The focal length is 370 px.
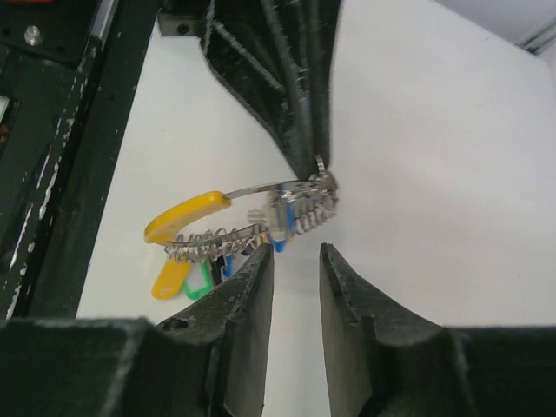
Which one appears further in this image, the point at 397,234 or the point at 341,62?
the point at 341,62

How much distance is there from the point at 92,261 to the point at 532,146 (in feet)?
2.17

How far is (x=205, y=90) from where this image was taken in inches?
15.52

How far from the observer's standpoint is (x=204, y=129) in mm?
381

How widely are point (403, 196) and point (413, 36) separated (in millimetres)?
277

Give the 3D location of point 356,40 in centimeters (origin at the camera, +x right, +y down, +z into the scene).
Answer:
(10.9, -23.2, 50.8)

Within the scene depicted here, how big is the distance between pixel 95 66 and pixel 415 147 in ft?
1.26

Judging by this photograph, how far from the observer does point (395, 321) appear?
0.07 metres

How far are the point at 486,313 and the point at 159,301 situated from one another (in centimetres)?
38.8

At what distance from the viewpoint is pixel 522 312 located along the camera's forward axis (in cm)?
47.8

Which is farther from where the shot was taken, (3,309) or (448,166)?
(448,166)

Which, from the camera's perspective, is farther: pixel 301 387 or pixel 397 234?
pixel 397 234

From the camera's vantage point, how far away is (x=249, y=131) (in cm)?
40.0

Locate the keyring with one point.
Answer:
[312,193]

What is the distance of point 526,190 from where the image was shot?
0.56 meters

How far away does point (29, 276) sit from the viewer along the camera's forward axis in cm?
29.2

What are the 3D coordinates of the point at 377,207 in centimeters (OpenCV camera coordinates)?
(11.8, -0.2, 43.6)

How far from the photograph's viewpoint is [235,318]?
0.08 metres
